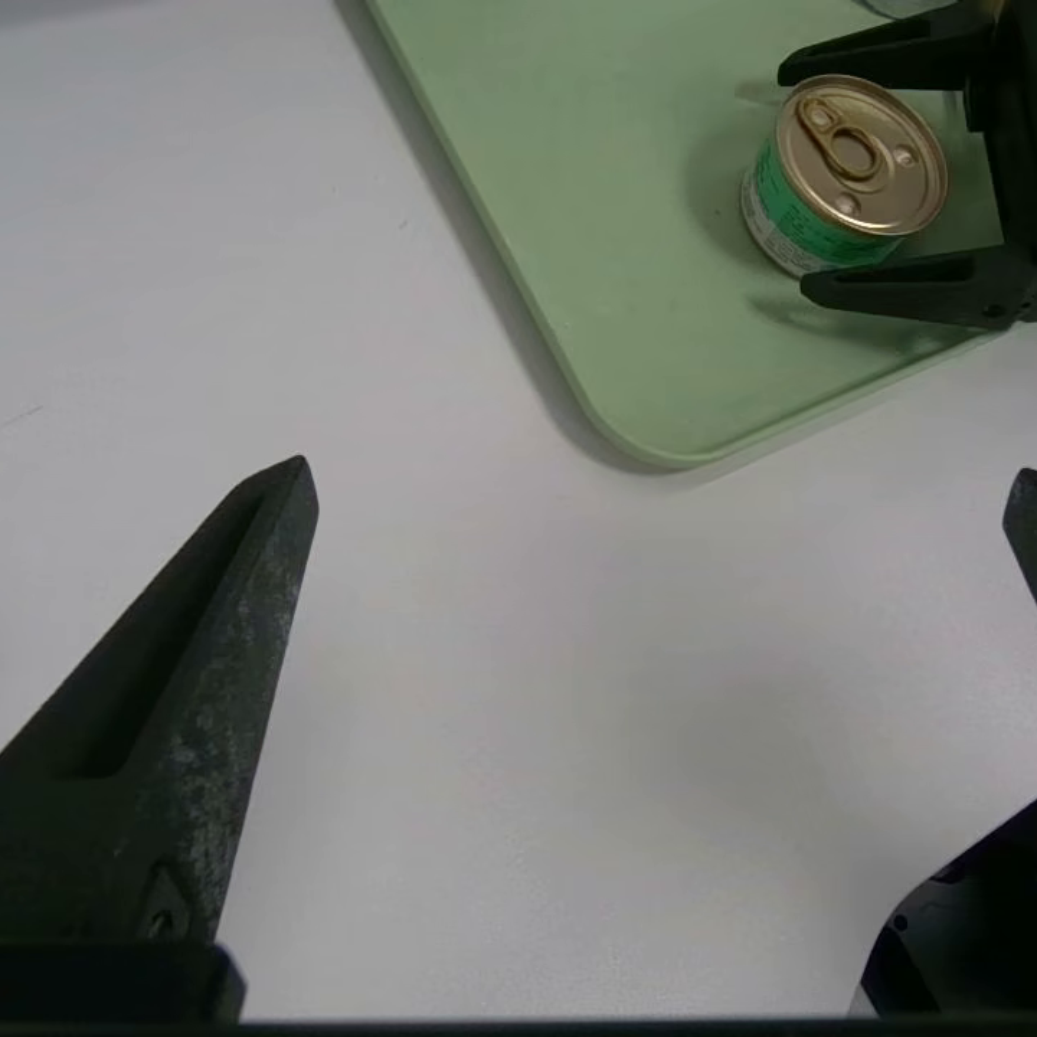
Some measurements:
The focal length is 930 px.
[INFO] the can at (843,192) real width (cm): 5.7
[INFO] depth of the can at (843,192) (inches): 12.1
